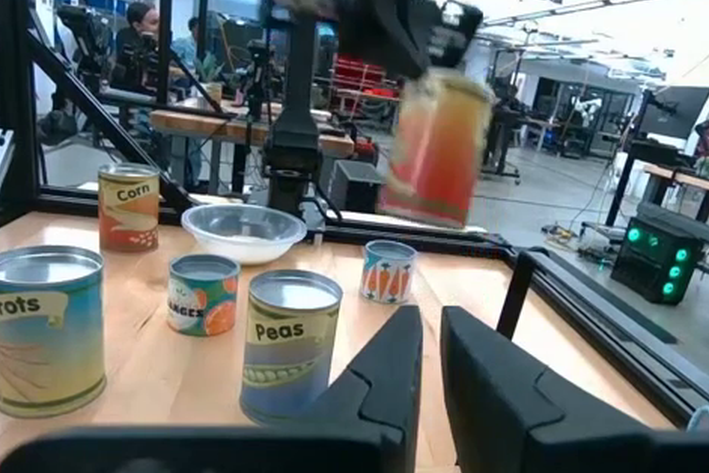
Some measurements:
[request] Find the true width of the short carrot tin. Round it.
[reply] 6 cm
